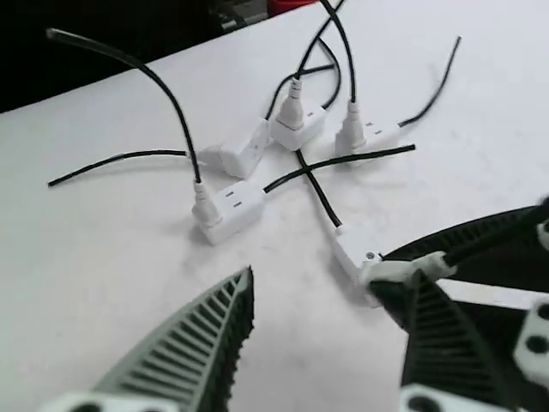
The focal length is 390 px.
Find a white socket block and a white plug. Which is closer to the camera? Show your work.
White socket block: pixel (292, 139), depth ≈ 32.0 cm
White plug: pixel (238, 203), depth ≈ 29.1 cm
Compare the depths: 29.1 < 32.0
Closer to the camera: white plug
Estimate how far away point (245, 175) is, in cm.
32.3
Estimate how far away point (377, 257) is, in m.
0.256
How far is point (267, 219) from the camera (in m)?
0.304
